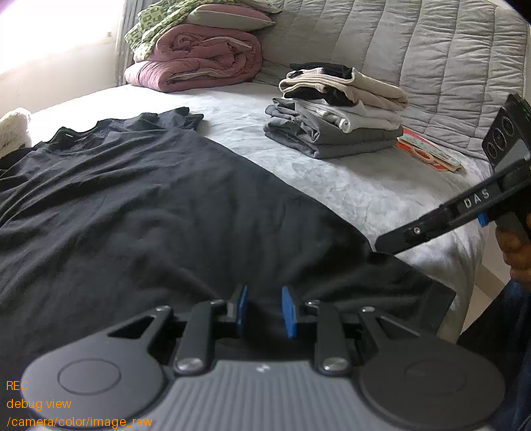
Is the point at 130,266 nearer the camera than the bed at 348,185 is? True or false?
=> True
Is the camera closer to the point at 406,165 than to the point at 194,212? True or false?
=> False
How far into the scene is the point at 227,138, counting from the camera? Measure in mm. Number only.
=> 387
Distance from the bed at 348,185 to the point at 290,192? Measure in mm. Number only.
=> 91
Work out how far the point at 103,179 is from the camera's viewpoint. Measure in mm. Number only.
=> 245
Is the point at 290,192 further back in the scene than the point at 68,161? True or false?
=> False
